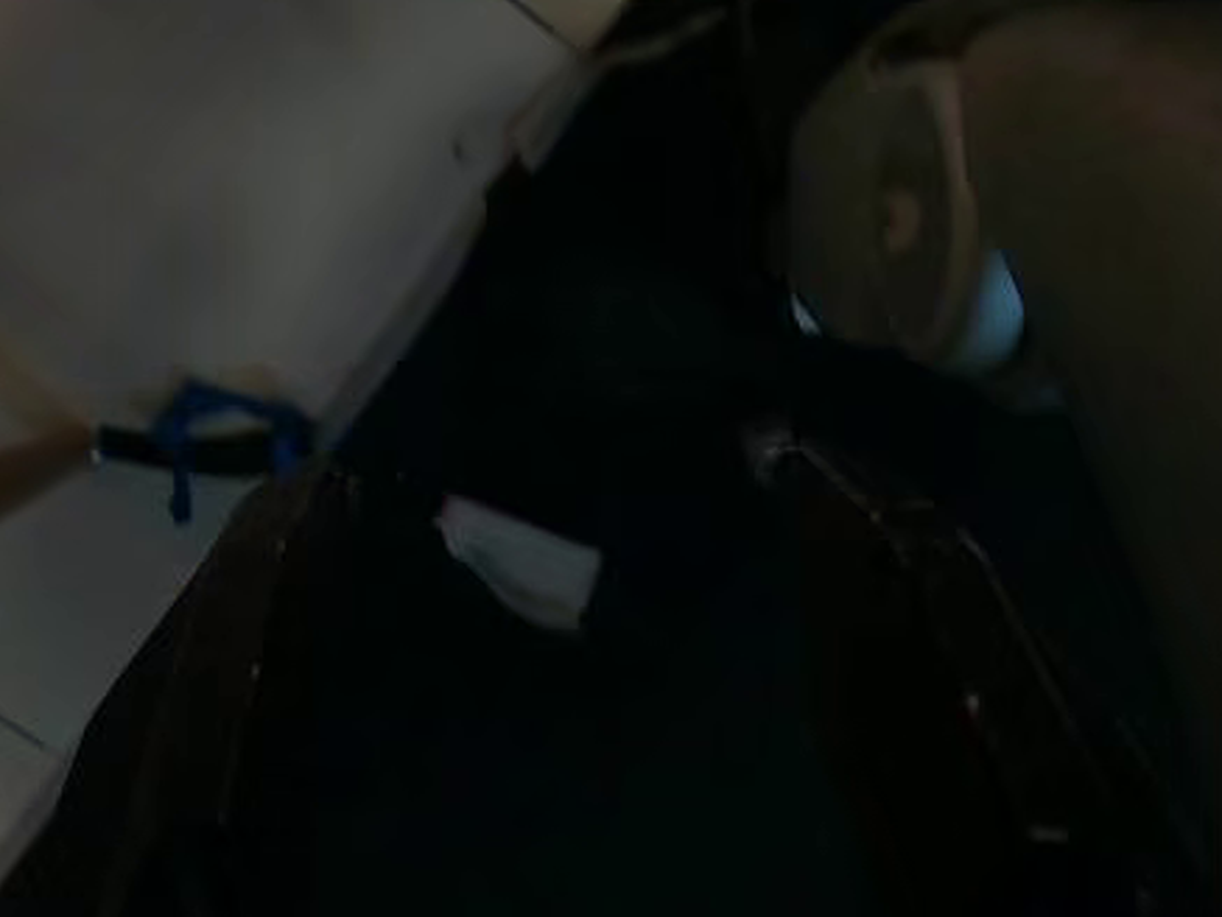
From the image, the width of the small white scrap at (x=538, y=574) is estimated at 0.040 meters.
